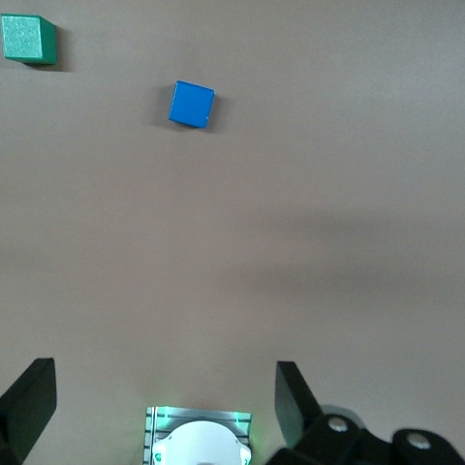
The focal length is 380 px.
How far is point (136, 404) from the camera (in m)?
0.694
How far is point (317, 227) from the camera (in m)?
0.588
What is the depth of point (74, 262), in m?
0.604
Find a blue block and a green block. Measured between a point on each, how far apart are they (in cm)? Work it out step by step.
Blue block: pixel (190, 107), depth: about 47.9 cm
Green block: pixel (29, 36), depth: about 45.5 cm
Gap in the image plane: about 21.2 cm
Depth gap = 47.9 - 45.5 = 2.4 cm
Straight-line distance = sqrt(gap in the image plane^2 + depth gap^2) = sqrt(21.2^2 + 2.4^2) = 21.3 cm
